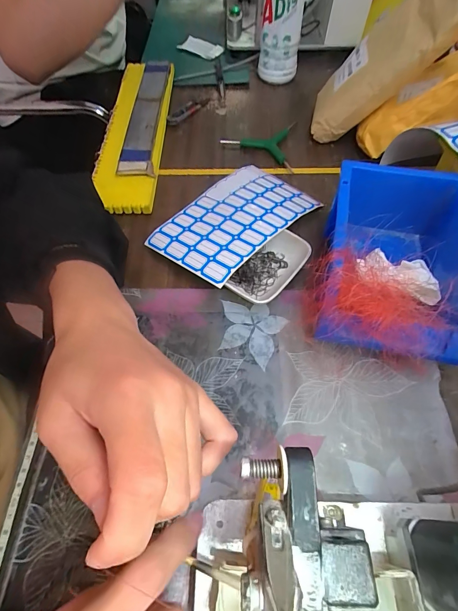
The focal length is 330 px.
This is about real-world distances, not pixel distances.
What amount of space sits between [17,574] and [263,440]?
0.641ft

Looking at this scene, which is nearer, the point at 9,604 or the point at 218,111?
the point at 9,604

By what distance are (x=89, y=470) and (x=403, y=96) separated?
1.762ft

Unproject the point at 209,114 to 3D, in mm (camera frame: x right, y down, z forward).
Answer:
(-32, -307, 523)

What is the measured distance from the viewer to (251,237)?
1.142 ft

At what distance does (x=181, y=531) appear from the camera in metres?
0.18

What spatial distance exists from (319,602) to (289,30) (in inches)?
26.55

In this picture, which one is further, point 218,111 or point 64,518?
point 218,111

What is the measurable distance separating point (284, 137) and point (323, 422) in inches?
15.91

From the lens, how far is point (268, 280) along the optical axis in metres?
0.35

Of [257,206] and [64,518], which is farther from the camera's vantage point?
[257,206]

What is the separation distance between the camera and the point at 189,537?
6.94 inches

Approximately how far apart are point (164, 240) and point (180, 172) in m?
0.14

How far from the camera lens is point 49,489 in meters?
0.25

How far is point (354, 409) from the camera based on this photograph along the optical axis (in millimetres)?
284

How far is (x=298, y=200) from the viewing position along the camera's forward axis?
400 millimetres

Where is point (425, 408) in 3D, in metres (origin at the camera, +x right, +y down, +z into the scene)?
(0.169, 0.088, 0.280)

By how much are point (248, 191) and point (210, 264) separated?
129 millimetres

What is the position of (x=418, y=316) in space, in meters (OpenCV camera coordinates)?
(0.155, 0.009, 0.267)

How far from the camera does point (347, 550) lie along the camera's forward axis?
0.423 feet

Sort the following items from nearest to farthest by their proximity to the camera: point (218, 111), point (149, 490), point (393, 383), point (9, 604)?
point (149, 490) → point (9, 604) → point (393, 383) → point (218, 111)

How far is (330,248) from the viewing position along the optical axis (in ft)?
0.89

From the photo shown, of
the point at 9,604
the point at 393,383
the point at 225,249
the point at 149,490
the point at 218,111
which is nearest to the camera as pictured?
the point at 149,490
